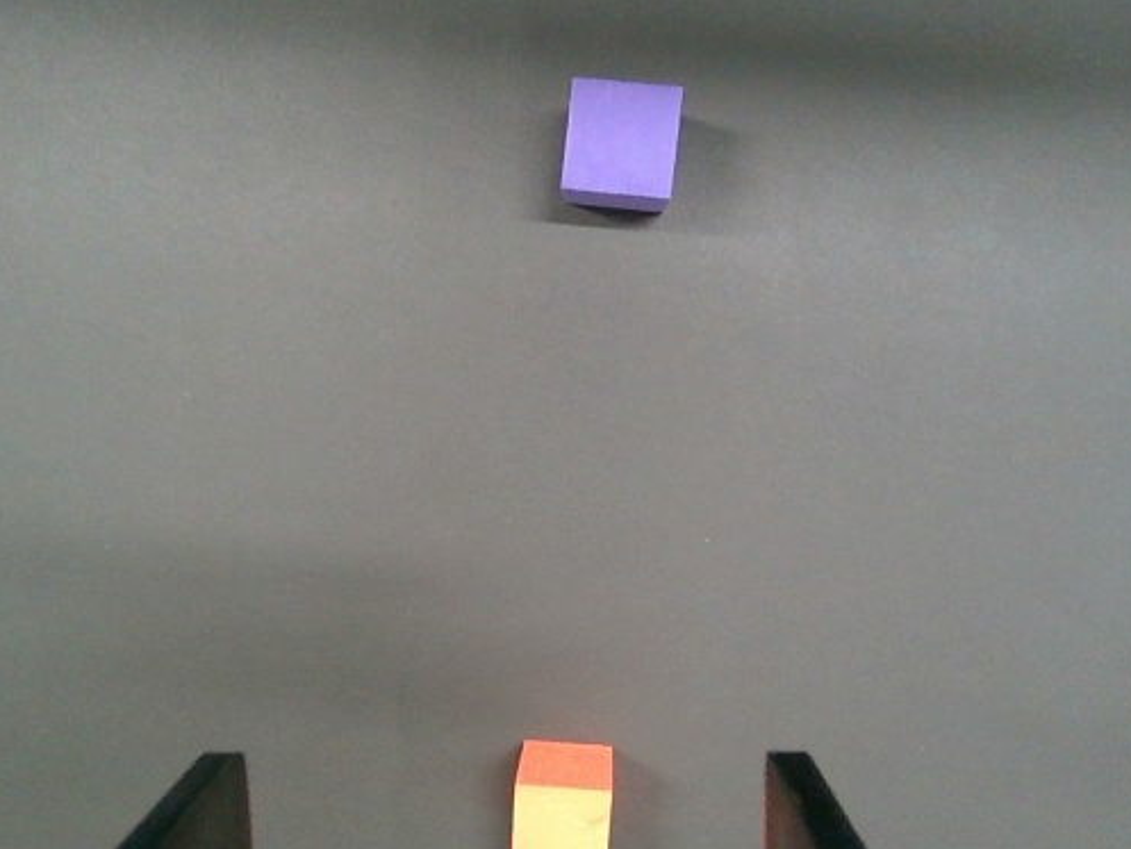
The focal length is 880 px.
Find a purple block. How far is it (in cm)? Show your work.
Pixel: (620, 155)
Edges: (615, 209), (628, 82)
Size in the image = sqrt((628 - 615)^2 + (209 - 82)^2) = 128 px
Real size ≈ 6.7 cm
Depth = focal length * real size / size in the image = 880 * 6.7 / 128 = 46.1 cm
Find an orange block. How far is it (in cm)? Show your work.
Pixel: (565, 777)
Edges: (516, 808), (609, 814)
Size in the image = sqrt((609 - 516)^2 + (814 - 808)^2) = 93 px
Real size ≈ 5.7 cm
Depth = focal length * real size / size in the image = 880 * 5.7 / 93 = 53.9 cm
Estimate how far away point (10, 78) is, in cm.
55.6
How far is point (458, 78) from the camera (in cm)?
53.8
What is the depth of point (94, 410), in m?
0.585
